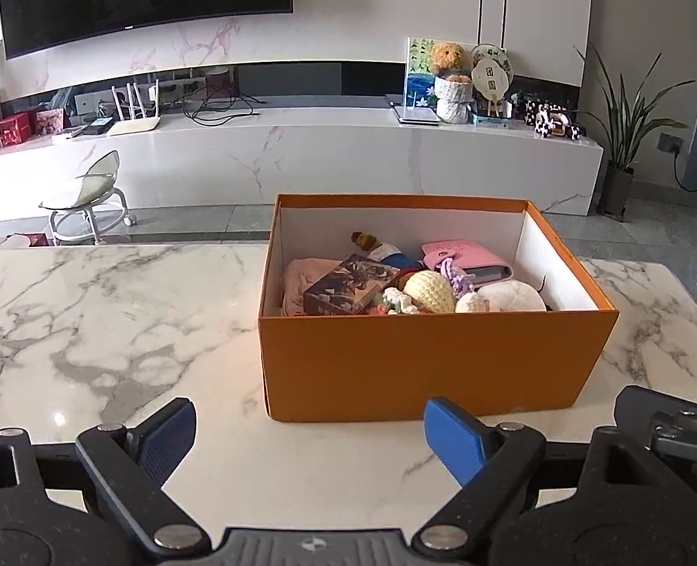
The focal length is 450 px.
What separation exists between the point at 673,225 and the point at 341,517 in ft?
6.978

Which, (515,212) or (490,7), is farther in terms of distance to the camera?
(490,7)

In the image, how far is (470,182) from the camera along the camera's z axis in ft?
5.252

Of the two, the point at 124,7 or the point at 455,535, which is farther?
the point at 124,7

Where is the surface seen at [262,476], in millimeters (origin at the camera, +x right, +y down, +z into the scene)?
(-66, 153, 331)

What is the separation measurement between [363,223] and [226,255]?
0.669 feet

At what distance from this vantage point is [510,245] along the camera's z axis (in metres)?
0.532

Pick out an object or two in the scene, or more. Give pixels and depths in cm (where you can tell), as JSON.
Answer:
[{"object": "dark printed card box", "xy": [351, 284], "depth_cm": 42.5}, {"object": "pink wallet", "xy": [469, 258]}, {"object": "marble table", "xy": [80, 317], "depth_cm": 47.4}, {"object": "orange box", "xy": [432, 366], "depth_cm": 34.3}, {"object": "white plush", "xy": [511, 297], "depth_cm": 41.2}, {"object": "cream crocheted ball", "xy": [429, 293], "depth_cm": 35.7}]

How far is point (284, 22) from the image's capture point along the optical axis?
4.802 ft

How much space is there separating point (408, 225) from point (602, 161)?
1.721 m

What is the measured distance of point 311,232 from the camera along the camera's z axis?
502 mm

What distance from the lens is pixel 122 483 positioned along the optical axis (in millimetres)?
69

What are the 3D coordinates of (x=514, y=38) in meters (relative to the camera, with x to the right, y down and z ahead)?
(0.668, -0.958, 1.511)

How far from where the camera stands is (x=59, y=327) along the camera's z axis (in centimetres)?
45.7

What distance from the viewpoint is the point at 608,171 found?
1638 millimetres

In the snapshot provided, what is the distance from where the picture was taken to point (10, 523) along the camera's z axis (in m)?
0.049

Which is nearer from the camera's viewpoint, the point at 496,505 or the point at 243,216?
the point at 496,505

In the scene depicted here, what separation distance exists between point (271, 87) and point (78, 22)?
2.684 ft
